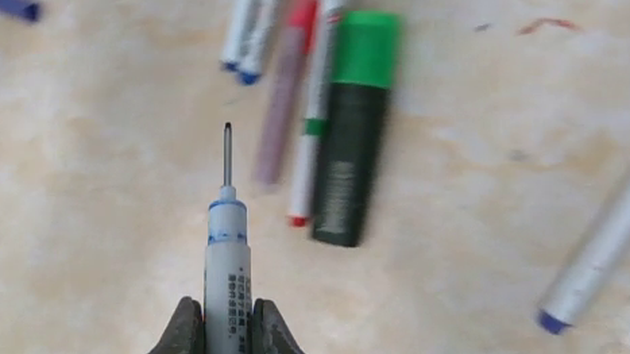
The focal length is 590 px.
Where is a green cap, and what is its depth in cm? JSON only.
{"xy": [367, 37], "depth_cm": 25.6}
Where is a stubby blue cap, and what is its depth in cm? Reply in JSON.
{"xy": [547, 320], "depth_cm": 24.1}
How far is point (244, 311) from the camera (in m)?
0.13
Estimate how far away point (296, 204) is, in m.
0.28
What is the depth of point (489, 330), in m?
0.26
